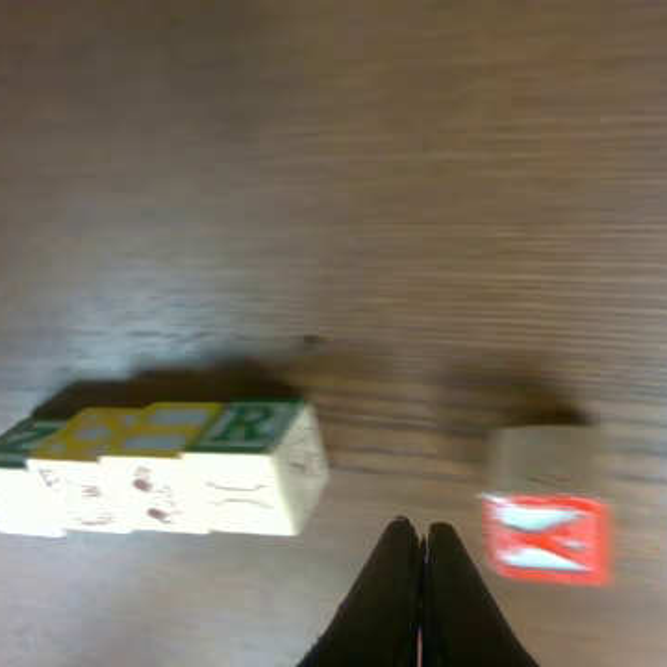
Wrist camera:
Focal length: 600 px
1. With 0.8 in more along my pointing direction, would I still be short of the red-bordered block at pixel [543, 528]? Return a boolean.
True
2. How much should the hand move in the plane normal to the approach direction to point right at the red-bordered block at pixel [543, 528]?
Right 1.3 in, then down 1.6 in
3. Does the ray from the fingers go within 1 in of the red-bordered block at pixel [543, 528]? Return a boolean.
False
